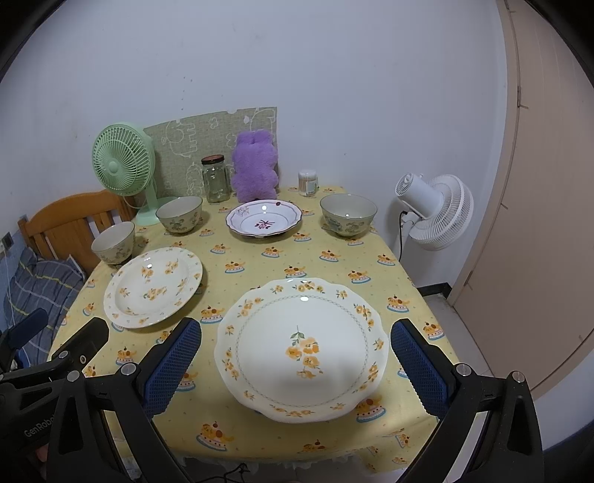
Along the viewing direction, how far away is the round flowered plate at (x=153, y=286)? About 37.3 centimetres.
What is the distance between the camera and the spot at (x=277, y=418)? 18.3 centimetres from the camera.
Point to the small purple-rimmed plate. (x=263, y=221)
Is a scalloped flowered plate visible? Reply YES or NO. YES
whats closer to the camera the spot at (x=122, y=274) or the spot at (x=374, y=247) The spot at (x=122, y=274) is nearer the lens.
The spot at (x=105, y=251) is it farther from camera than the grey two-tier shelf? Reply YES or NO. I can't tell, because I don't see any grey two-tier shelf.
